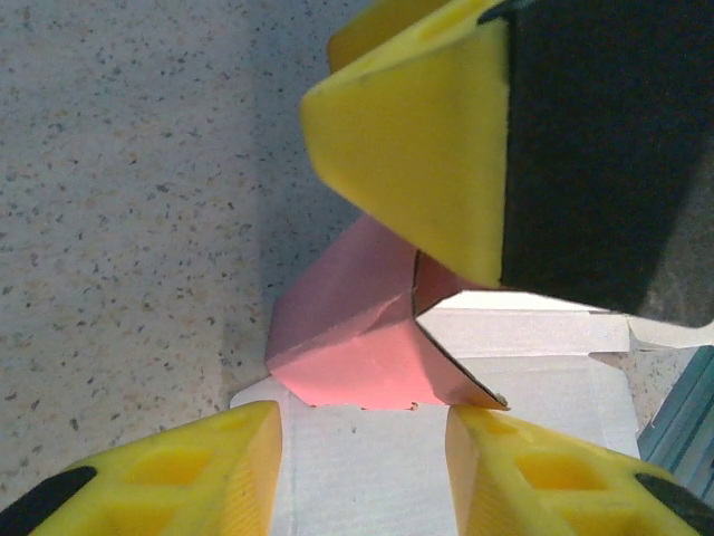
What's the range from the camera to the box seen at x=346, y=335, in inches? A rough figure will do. 4 in
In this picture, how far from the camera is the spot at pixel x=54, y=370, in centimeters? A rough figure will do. 15 cm
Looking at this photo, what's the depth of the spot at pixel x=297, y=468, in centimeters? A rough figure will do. 18 cm
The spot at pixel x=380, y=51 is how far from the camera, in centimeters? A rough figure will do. 6 cm
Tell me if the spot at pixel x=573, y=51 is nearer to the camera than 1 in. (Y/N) N
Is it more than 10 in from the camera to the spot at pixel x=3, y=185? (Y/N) N
